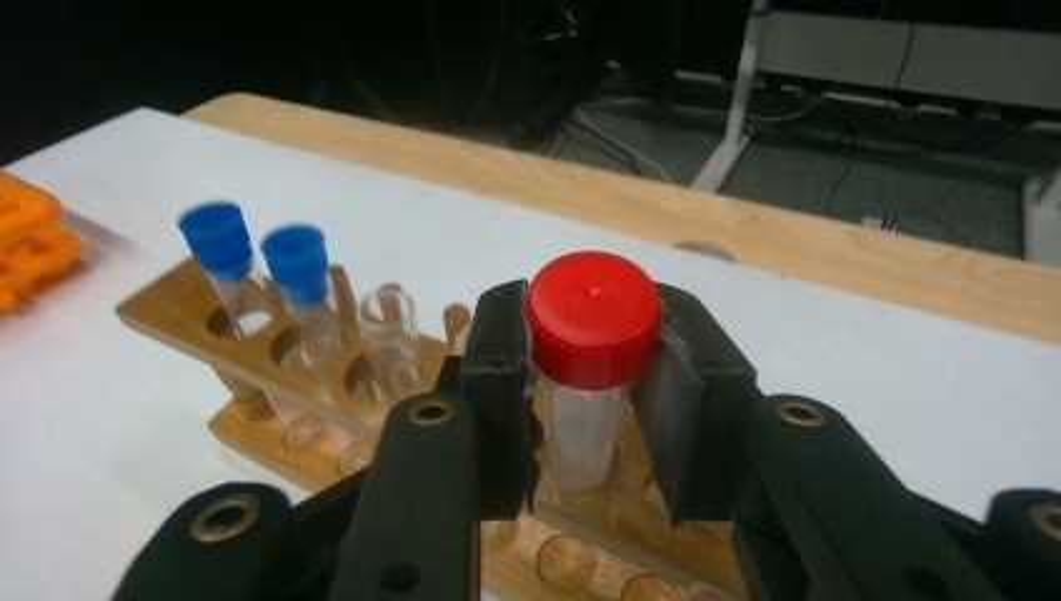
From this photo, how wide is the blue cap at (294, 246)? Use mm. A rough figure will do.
14 mm

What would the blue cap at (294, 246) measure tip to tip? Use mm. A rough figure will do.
22 mm

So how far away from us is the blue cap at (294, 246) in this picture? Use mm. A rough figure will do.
145 mm

